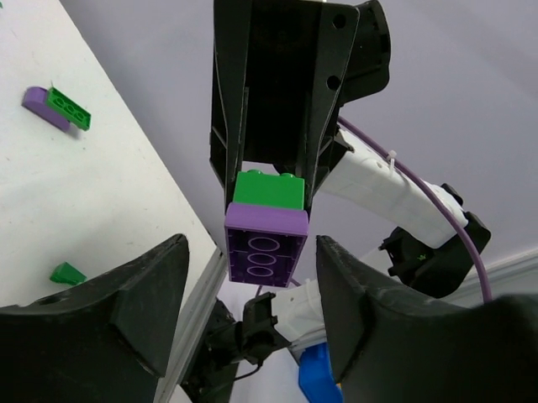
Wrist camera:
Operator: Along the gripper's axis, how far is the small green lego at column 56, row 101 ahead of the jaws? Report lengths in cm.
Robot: approximately 31.0 centimeters
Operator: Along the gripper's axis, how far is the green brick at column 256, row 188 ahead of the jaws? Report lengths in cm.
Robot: approximately 1.9 centimeters
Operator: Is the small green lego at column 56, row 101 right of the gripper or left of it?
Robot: left
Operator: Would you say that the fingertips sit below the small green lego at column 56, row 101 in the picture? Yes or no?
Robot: yes
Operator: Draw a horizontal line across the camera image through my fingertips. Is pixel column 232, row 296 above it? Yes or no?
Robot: no
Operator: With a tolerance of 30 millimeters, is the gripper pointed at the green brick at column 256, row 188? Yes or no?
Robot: yes
